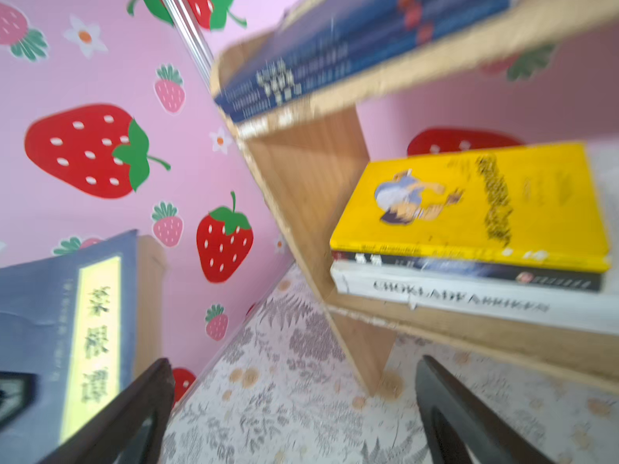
Question: To set a cup down right next to the white Chokladfabriken at [452, 300], which side of the image should it go on, right or left?
Answer: Right.

Question: Does dragging the yellow book at [472, 205] leftward take it away from the middle of the image?
Answer: No.

